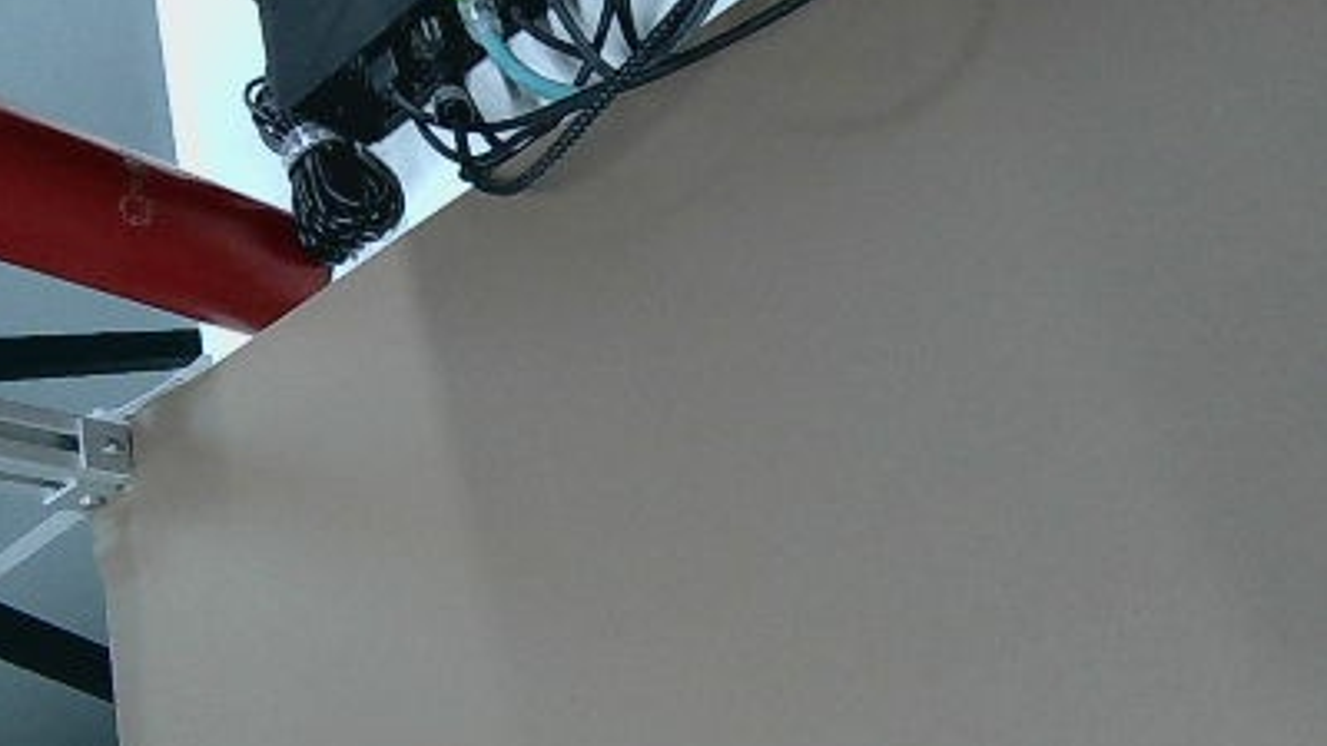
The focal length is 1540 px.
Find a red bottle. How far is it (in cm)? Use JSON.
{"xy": [58, 193], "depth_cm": 61.4}
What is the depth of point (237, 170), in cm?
76.7
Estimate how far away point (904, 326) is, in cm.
45.2
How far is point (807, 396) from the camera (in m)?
0.470
